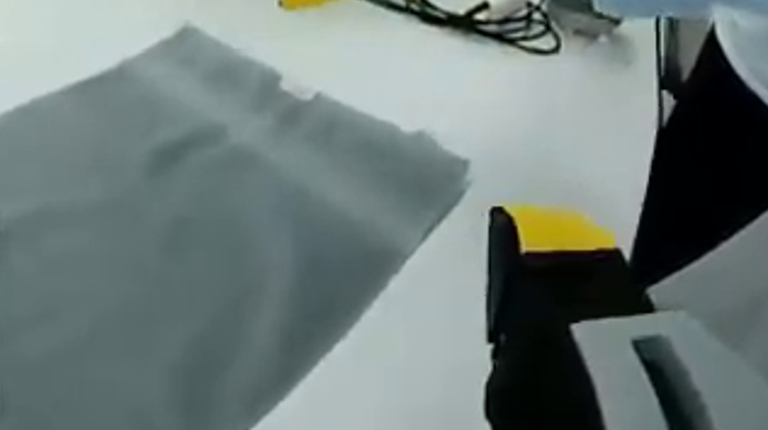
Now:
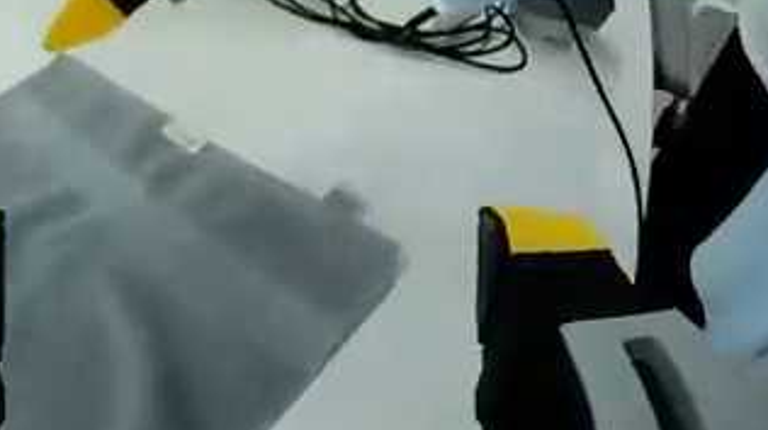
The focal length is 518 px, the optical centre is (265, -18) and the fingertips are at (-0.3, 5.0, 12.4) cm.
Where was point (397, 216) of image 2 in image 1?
[466, 150]
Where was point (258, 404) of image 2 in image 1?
[363, 279]
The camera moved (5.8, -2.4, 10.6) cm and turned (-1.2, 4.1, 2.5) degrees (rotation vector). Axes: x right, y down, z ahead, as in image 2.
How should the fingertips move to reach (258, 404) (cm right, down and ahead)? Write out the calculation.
Match in image 1: (363, 279)
Lens distortion: too large to triangulate
Depth ≈ 18.5 cm
Right of the camera ≈ -0.3 cm
Down from the camera ≈ 20.1 cm
Offset = (right, down, depth) - fingertips = (-0.3, 20.1, 18.5) - (-0.3, 5.0, 12.4) = (0.0, 15.1, 6.1) cm
Between the fingers? no
